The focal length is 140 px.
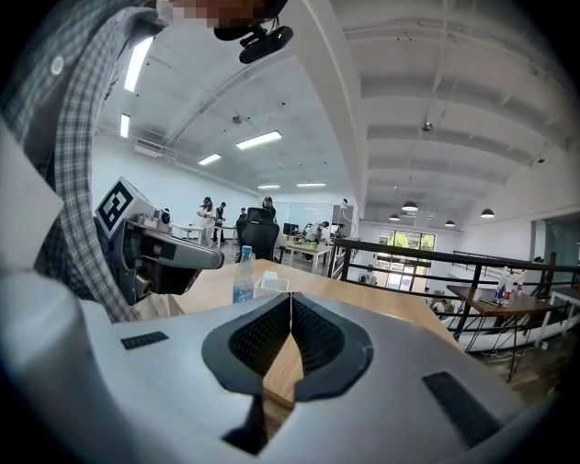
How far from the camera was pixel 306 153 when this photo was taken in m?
4.357

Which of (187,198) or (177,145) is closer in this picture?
(177,145)

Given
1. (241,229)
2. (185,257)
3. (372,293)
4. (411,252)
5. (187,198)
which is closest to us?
(185,257)

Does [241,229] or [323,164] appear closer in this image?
[241,229]

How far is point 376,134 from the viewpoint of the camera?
2590 millimetres

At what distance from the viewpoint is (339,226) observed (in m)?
5.646

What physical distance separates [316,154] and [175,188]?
5.211 meters

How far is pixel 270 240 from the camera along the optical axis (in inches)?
65.33

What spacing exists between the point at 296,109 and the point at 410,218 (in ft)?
21.074

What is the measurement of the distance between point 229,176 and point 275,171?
6.919 ft

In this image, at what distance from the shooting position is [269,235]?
5.426 ft

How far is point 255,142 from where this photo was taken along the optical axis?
2619 mm

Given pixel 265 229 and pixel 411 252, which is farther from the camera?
pixel 265 229

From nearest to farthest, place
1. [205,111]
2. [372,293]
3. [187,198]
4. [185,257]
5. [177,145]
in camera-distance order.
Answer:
[185,257] → [372,293] → [205,111] → [177,145] → [187,198]

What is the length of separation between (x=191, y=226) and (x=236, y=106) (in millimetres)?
3022

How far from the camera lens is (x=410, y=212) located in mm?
5077

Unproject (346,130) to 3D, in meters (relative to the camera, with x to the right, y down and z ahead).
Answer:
(0.584, -1.049, 1.190)

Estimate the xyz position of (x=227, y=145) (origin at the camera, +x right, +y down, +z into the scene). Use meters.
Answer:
(-2.195, -3.000, 4.141)

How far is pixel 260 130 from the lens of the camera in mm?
3299

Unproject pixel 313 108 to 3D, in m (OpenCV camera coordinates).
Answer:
(0.501, -2.590, 2.313)

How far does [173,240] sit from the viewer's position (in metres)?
0.133

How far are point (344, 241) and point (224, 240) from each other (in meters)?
5.408

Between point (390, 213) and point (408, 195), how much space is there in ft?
3.792
